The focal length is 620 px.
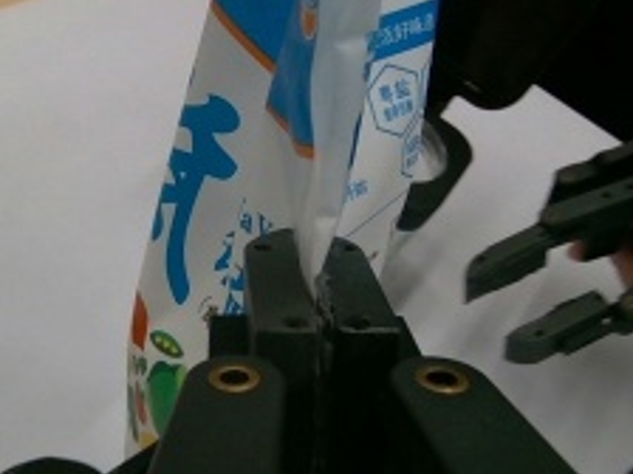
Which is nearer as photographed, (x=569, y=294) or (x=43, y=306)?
(x=43, y=306)

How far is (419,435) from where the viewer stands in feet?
0.221

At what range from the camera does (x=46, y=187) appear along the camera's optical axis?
29.3cm

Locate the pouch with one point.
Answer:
(303, 117)

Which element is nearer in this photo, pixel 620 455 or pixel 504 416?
pixel 504 416

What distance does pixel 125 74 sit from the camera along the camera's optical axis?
1.202 feet

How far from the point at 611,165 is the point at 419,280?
114mm

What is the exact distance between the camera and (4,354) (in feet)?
0.764

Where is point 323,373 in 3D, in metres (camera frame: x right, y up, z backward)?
(0.001, -0.019, -0.085)

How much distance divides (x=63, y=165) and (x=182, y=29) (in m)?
0.159

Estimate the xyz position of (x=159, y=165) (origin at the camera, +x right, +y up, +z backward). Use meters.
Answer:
(-0.087, 0.039, -0.331)

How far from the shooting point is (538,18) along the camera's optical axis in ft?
0.934

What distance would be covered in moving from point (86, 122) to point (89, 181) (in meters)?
0.044

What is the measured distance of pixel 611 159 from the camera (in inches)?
11.15

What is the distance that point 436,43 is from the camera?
12.02 inches

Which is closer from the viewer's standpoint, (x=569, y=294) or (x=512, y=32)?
(x=512, y=32)

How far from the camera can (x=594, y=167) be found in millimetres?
285

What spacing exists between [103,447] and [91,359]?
3.8 cm
